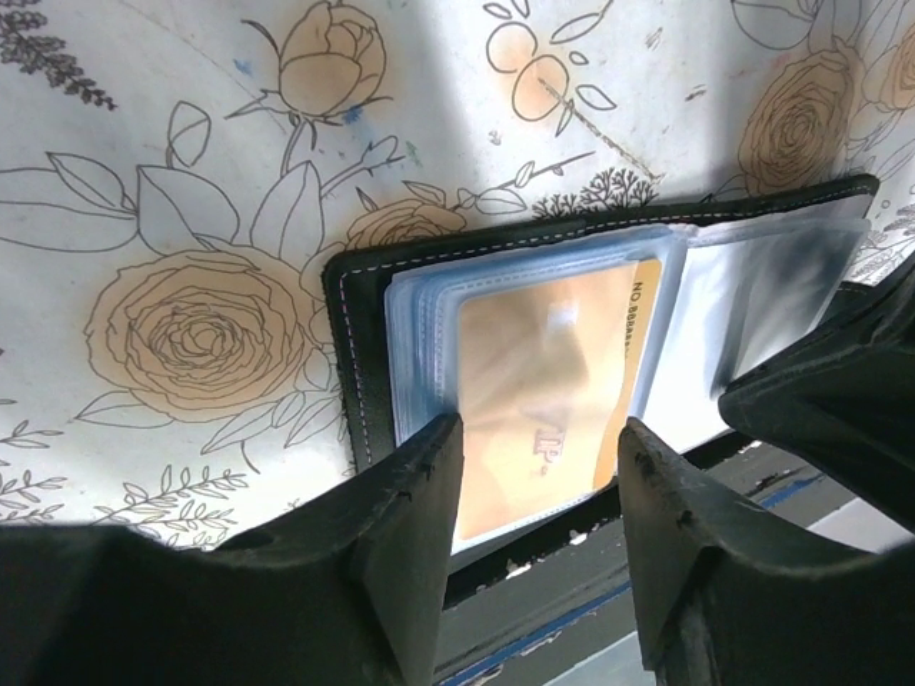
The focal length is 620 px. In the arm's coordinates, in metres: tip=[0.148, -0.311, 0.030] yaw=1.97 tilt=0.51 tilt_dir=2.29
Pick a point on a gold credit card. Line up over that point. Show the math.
Gold credit card: at (552, 335)
Going straight down, the gripper lands at: (513, 394)
Gap right in the picture ≈ 0.012 m
Gap up in the picture ≈ 0.015 m
Picture right, in the arm's axes = (cos(yaw), sin(yaw)) = (cos(1.97), sin(1.97)) = (-0.389, 0.921)
Picture up, in the arm's axes = (-sin(yaw), cos(yaw)) = (-0.921, -0.389)
Move = gap right × picture right + gap up × picture up = 0.012 × (-0.389, 0.921) + 0.015 × (-0.921, -0.389) = (-0.018, 0.005) m
New position = tip + move = (0.148, -0.311) + (-0.018, 0.005) = (0.130, -0.306) m
Distance to move = √((-0.018)² + 0.005²) = 0.019 m
Lined up to begin with (within 0.02 m)? 0.019 < 0.02, so yes
